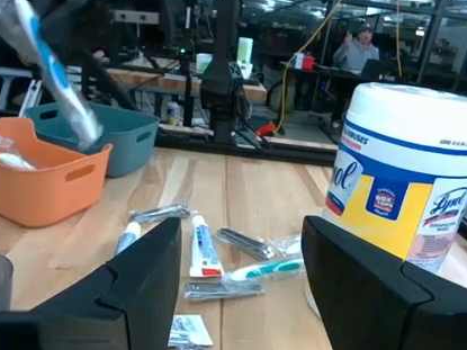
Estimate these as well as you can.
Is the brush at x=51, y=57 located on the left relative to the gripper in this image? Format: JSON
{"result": true}
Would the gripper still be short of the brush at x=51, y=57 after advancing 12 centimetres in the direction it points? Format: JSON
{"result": true}
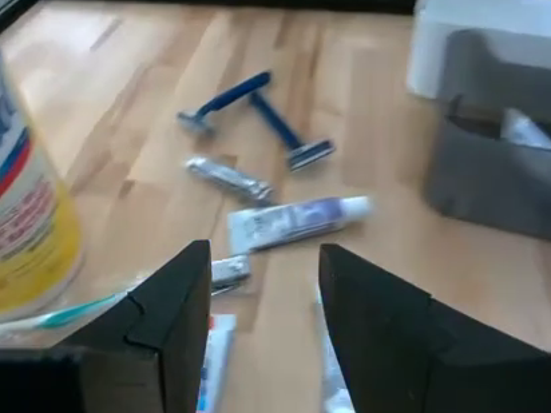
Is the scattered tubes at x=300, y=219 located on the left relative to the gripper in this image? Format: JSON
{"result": false}
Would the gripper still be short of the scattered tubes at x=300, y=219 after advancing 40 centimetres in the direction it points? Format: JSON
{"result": false}
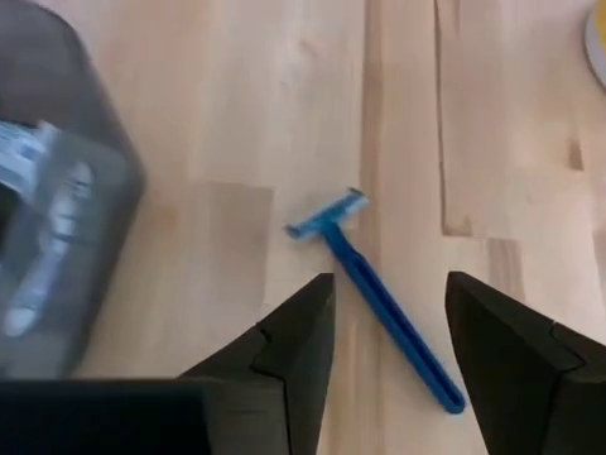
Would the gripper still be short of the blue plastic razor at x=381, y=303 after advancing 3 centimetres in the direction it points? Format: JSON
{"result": true}
